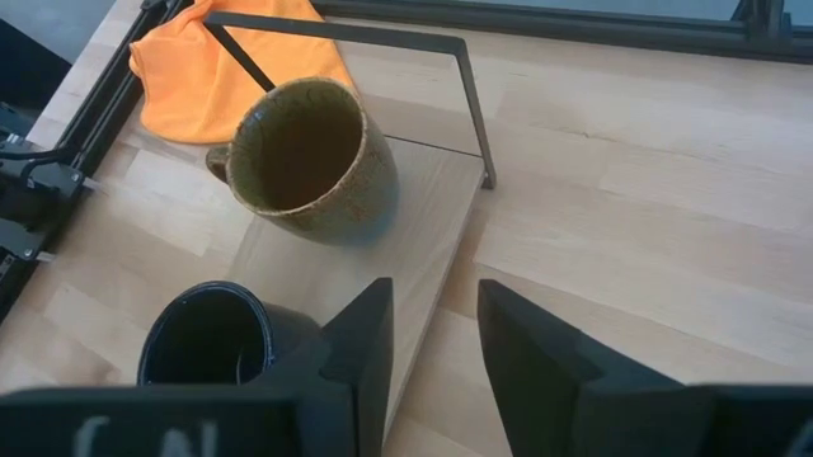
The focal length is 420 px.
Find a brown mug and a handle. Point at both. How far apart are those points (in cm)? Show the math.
Brown mug: pixel (302, 165), depth ~ 32.8 cm
Handle: pixel (219, 152), depth ~ 30.1 cm
Offset in the image plane ~ 5.5 cm
Depth offset = 32.8 - 30.1 = 2.7 cm
Straight-line distance = sqrt(offset in the image plane**2 + depth offset**2) = sqrt(5.5**2 + 2.7**2) = 6.1 cm
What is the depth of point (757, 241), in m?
0.303
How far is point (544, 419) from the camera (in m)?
0.069
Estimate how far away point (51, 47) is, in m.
2.462
